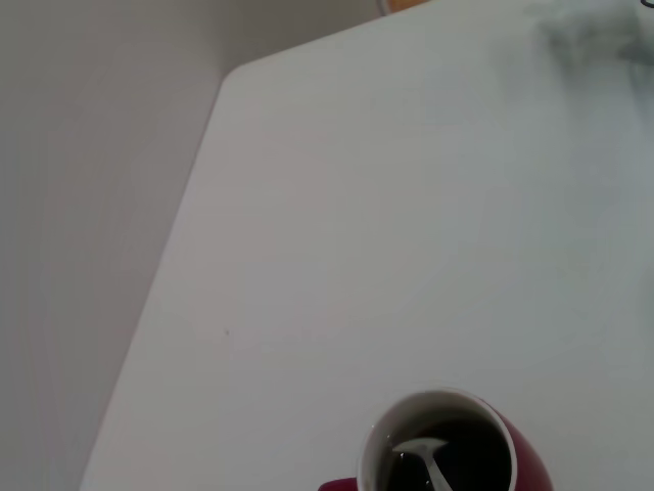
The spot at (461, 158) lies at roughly 0.531 metres from the camera.
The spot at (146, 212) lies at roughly 0.619 metres from the camera.
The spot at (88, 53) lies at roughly 0.563 metres from the camera.
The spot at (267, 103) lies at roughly 0.714 metres from the camera.
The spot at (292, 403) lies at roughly 0.464 metres from the camera.
